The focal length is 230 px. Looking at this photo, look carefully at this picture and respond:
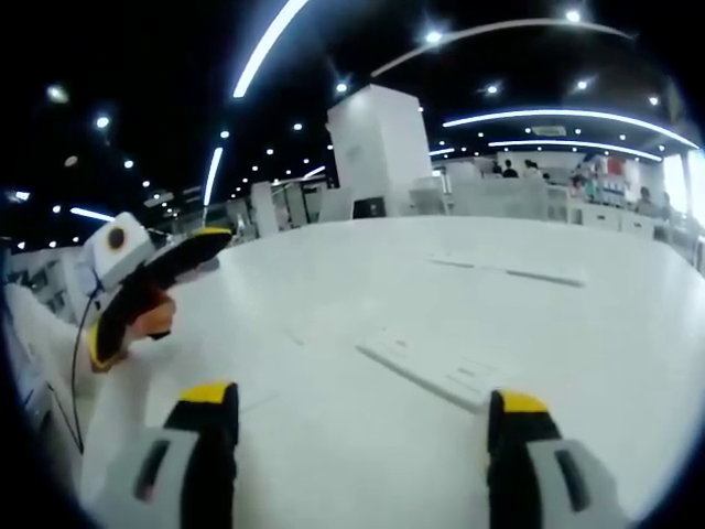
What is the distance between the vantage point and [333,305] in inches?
11.09

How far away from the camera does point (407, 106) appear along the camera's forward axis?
7.881 feet

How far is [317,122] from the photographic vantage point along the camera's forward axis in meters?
3.374

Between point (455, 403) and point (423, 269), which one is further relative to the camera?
point (423, 269)

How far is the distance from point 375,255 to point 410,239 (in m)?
0.156

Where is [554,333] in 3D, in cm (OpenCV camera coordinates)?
(16.6, 4.3, 14.6)

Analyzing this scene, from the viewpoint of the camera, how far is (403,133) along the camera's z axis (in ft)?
8.084

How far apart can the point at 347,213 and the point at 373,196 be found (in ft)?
4.384

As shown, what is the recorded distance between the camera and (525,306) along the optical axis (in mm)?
196

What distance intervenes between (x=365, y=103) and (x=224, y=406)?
3.184 metres

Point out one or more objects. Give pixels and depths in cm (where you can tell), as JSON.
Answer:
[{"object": "white table", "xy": [572, 320]}, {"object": "flat cover", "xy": [432, 369], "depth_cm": 15.0}]

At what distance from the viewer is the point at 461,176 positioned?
2019 mm

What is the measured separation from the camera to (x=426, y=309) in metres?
0.236

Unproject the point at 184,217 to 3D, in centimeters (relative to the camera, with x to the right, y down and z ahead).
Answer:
(-432.0, -160.5, 424.6)

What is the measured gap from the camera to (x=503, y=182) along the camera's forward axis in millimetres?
828

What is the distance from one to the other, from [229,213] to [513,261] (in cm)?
597.7

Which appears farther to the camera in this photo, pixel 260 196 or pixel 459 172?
pixel 260 196

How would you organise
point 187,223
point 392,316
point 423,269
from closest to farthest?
point 392,316 → point 423,269 → point 187,223
